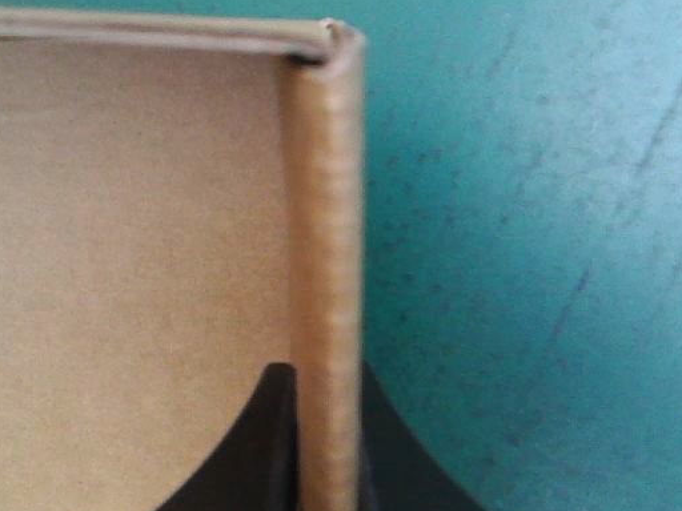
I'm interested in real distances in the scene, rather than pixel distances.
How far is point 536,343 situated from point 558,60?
0.080 meters

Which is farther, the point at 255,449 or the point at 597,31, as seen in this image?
the point at 597,31

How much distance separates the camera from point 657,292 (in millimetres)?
178

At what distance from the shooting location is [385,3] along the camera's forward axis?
20.8 centimetres

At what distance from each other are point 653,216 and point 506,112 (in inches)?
1.91

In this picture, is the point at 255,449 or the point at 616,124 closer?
the point at 255,449

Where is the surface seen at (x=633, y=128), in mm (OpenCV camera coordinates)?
(78, -34, 180)

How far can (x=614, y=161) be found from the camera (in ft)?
0.598

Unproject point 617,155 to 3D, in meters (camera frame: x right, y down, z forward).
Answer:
(0.074, -0.027, 0.182)

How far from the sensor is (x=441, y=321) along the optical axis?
200 millimetres

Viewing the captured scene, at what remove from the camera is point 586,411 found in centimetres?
18.4

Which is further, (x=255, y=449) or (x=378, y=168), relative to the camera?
(x=378, y=168)

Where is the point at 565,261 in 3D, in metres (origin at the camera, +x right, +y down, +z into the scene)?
(0.062, 0.002, 0.187)

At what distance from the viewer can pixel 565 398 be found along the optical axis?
187mm

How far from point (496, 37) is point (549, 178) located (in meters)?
0.045

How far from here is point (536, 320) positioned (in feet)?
0.623

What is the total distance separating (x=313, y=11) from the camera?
0.711 feet

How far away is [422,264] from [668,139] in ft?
0.241

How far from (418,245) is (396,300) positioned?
0.060 feet

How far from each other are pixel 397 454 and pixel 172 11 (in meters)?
0.202

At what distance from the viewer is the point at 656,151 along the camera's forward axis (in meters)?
0.179
